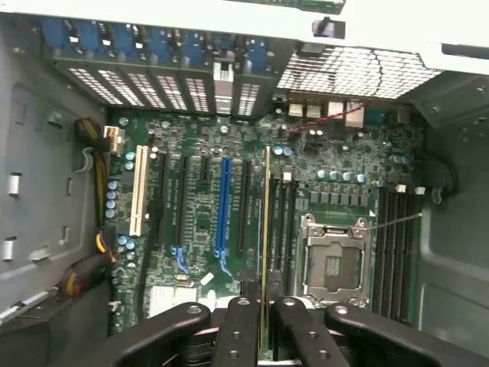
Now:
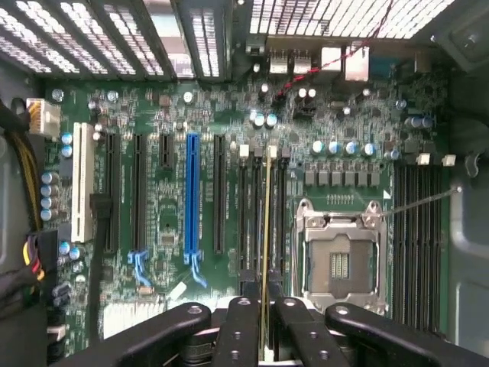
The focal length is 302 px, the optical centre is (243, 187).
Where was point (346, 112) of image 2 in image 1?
[344, 148]
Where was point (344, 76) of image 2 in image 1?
[344, 123]
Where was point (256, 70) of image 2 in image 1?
[278, 112]
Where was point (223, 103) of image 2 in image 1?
[250, 135]
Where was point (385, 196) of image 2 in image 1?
[371, 215]
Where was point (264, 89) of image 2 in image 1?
[284, 127]
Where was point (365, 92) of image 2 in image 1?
[360, 134]
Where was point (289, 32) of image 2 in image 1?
[306, 89]
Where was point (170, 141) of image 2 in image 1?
[208, 162]
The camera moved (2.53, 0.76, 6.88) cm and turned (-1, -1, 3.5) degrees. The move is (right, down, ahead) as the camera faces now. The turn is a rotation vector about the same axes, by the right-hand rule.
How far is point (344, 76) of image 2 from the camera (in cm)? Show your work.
In image 1: (344, 123)
Lens distortion: small
Without the rotation = (344, 123) rotated by (1, 1, -3.5) degrees = (346, 111)
Shift in y = 111 − 76 = 35 px
Pixels from centre = 111 − 187 = -76 px
Depth = (focal length × move down − pixels from centre × move ahead) ÷ shift = (302 × 0.76 − (-76) × 6.88) ÷ 35 = (229.52 − (-522.88)) ÷ 35 = 752.4 ÷ 35 = 21.5 cm
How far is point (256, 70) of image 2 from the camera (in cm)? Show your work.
In image 1: (278, 112)
Lens distortion: small
Without the rotation = (278, 112) rotated by (1, 1, -3.5) degrees = (279, 104)
Shift in y = 104 − 70 = 34 px
Pixels from centre = 104 − 187 = -83 px
Depth = (focal length × move down − pixels from centre × move ahead) ÷ shift = (302 × 0.76 − (-83) × 6.88) ÷ 34 = (229.52 − (-571.04)) ÷ 34 = 800.56 ÷ 34 = 23.5 cm
